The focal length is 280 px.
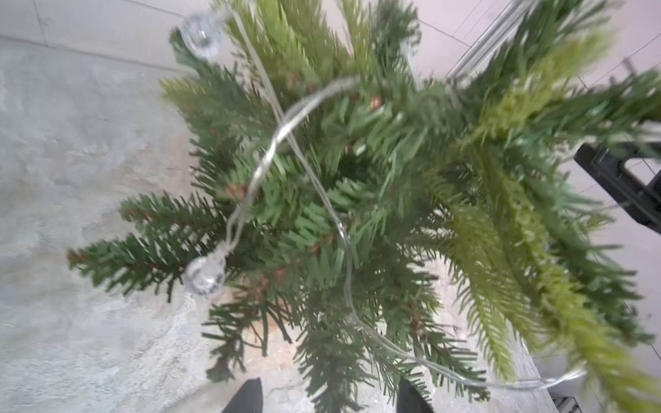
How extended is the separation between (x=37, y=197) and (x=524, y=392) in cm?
78.9

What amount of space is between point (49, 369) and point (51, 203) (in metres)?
0.16

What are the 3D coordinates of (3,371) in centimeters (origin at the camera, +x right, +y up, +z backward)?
(-27.3, -12.8, -22.4)

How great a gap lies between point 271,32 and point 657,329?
749 mm

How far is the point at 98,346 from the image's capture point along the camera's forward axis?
10.24 inches

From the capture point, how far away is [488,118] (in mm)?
116

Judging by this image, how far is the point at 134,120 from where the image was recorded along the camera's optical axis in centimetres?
38.9

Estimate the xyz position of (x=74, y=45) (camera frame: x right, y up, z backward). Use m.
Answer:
(-0.348, 0.205, -0.399)

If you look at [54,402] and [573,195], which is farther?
[54,402]

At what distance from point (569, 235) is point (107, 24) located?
1.852 feet

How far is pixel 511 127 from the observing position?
11.5cm

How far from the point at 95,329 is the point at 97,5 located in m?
0.39

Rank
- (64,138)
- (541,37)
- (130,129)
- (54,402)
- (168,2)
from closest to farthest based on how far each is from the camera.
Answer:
(541,37) → (54,402) → (64,138) → (130,129) → (168,2)

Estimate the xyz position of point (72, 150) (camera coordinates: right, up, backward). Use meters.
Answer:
(-0.301, 0.061, -0.334)

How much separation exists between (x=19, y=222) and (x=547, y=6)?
1.401ft

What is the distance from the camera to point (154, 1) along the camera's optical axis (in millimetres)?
420

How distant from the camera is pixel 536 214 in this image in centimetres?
11.5

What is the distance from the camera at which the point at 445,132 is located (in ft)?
0.40

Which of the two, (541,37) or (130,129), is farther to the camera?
(130,129)

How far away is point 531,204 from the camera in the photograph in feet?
0.38

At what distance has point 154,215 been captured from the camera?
0.493 ft

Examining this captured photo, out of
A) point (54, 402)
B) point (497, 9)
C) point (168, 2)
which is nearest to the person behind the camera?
point (54, 402)

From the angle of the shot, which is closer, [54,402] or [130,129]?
[54,402]
